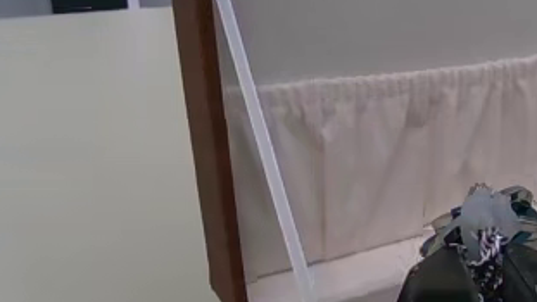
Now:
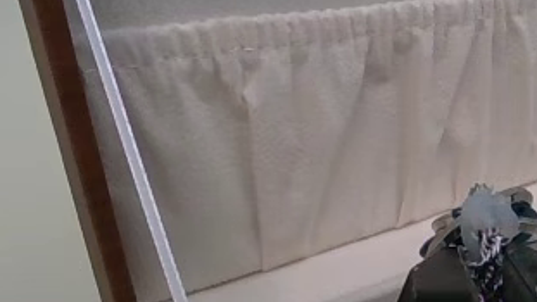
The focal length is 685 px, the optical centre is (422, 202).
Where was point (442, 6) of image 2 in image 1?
[465, 72]
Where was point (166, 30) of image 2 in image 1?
[272, 88]
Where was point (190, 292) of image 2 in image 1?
[273, 273]
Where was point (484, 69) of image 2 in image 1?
[495, 118]
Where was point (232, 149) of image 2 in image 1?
[310, 171]
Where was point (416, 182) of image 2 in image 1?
[441, 200]
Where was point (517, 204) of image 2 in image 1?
on the gripper
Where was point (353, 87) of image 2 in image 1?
[397, 129]
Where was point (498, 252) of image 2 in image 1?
on the gripper
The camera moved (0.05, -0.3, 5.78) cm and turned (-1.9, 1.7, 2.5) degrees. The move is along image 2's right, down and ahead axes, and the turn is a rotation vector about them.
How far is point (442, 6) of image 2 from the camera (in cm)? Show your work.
Match in image 1: (465, 72)
Lens distortion: small
Corrected for the turn = (465, 72) rotated by (1.9, -1.7, -2.5) degrees = (439, 47)
Shift in y = 47 - 6 = 41 px
Pixels from centre = 47 - 202 = -155 px
Depth = (focal length * move down - pixels from centre * move ahead) / shift = (685 * (-0.3) - (-155) * 5.78) / 41 = (-205.5 - (-895.9)) / 41 = 690.4 / 41 = 16.8 cm
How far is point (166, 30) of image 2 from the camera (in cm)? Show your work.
Match in image 1: (272, 88)
Lens distortion: small
Corrected for the turn = (272, 88) rotated by (1.9, -1.7, -2.5) degrees = (244, 71)
Shift in x = 244 - 166 = 78 px
Pixels from centre = 244 - 422 = -178 px
Depth = (focal length * move right - pixels from centre * move ahead) / shift = (685 * 0.05 - (-178) * 5.78) / 78 = (34.25 - (-1028.84)) / 78 = 1063.09 / 78 = 13.6 cm
